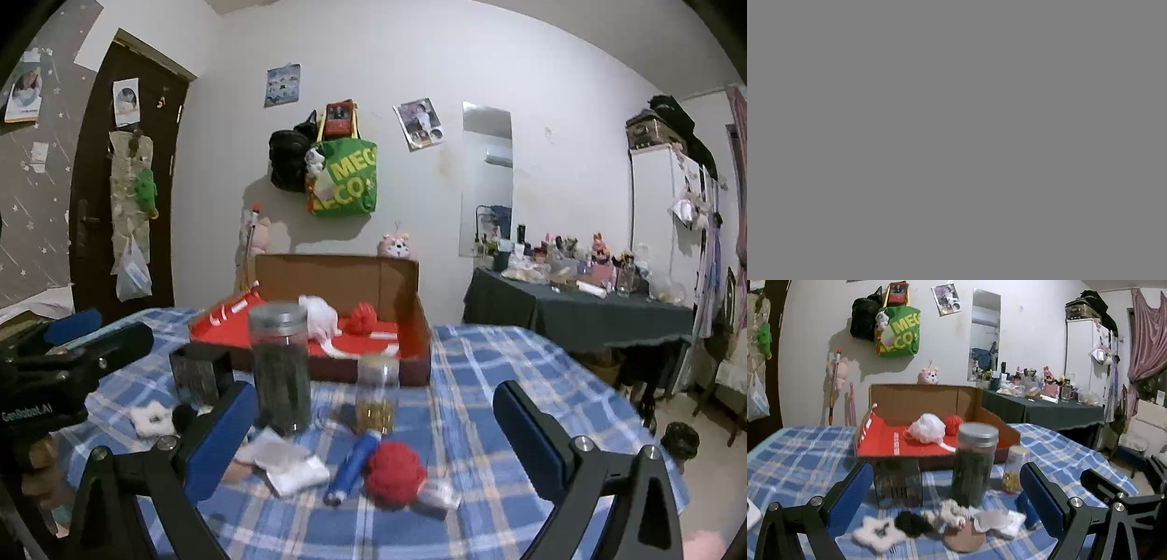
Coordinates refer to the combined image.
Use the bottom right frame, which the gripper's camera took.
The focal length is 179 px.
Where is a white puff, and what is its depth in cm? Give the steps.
Location: (928, 427)
Endpoints: (929, 443), (938, 416)
Size in the image = √((938 - 929)² + (443 - 416)²) = 28 px
Physical size ≈ 7.0 cm
Distance = focal length · physical size / size in the image = 179 · 7.0 / 28 = 44.8 cm
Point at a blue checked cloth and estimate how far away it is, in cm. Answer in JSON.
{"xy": [802, 459], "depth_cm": 29.8}
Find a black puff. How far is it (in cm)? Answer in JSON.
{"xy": [912, 522], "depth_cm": 18.7}
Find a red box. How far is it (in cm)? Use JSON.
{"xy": [924, 447], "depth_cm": 43.1}
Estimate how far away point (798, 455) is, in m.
0.31
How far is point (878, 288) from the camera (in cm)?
111.0
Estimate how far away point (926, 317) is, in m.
1.29
